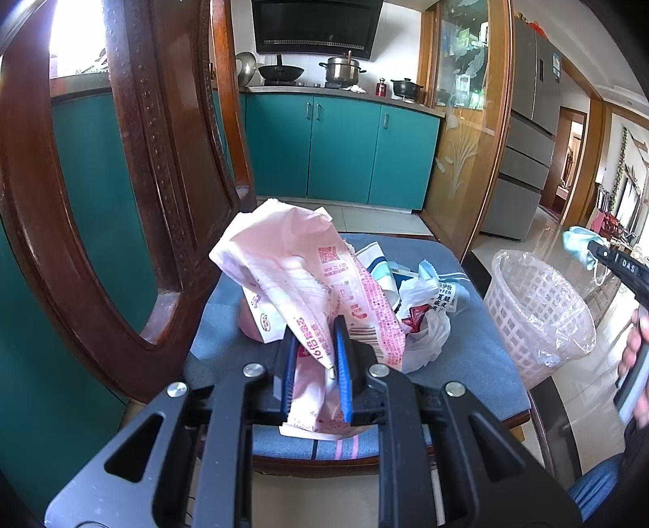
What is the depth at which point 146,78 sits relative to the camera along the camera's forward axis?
12.7cm

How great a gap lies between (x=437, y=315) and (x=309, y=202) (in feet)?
4.934

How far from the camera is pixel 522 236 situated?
1.568 m

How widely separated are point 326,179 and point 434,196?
0.742 meters

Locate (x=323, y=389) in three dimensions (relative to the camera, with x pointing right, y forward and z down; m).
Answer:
(0.004, 0.096, 0.054)

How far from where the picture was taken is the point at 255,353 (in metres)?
0.261

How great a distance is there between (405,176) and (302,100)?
0.837m

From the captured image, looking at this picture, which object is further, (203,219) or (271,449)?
(203,219)

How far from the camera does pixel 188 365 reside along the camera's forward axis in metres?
0.187

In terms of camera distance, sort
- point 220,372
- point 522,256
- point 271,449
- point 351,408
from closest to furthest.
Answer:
point 351,408
point 271,449
point 220,372
point 522,256

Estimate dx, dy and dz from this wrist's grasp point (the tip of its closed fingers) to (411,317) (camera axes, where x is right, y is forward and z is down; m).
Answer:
(0.099, 0.105, 0.021)

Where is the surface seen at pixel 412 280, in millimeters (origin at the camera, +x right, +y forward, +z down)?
(98, 236, 19)

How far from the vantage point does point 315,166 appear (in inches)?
59.87

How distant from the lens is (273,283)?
100mm

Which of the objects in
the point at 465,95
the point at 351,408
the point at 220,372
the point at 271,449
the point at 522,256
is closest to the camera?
the point at 351,408

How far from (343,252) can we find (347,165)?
1528mm

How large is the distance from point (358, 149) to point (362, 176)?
19.0 centimetres

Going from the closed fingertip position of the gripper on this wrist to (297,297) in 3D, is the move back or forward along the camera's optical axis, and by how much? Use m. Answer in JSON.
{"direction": "back", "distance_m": 0.030}

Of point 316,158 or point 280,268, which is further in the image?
point 316,158

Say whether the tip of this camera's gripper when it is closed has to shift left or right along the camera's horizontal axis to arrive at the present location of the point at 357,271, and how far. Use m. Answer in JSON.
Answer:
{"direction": "right", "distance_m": 0.022}

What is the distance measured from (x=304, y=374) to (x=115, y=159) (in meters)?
0.579

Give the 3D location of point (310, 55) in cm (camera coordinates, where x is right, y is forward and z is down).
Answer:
(-3.5, 139.2, -153.7)

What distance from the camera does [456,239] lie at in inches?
48.93

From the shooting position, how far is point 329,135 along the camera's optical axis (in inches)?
55.23

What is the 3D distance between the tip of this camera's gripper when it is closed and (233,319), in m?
0.201

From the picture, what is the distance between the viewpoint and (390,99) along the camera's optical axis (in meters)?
1.246

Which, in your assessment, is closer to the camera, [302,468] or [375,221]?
[302,468]
